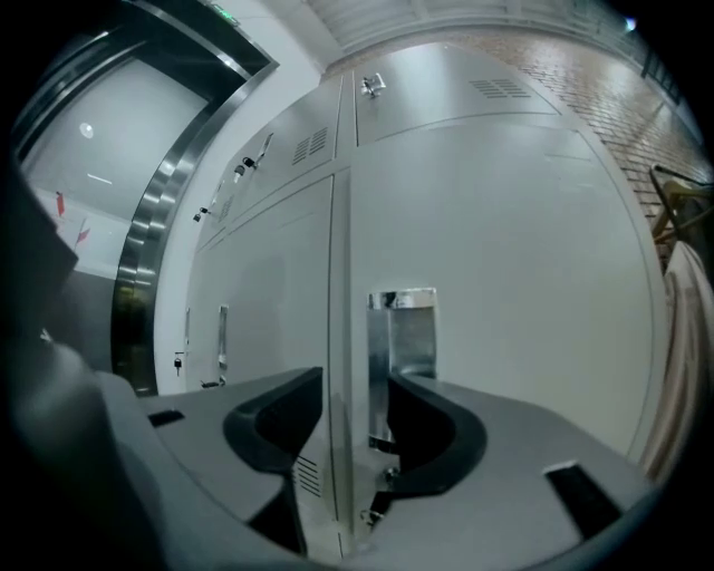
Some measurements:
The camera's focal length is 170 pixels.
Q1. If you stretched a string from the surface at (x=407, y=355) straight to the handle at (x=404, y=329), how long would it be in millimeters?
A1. 18

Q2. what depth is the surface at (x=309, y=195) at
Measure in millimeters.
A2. 187

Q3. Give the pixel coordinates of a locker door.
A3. (x=513, y=278)

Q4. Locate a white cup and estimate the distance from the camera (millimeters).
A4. not found

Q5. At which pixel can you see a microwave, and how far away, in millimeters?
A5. not found

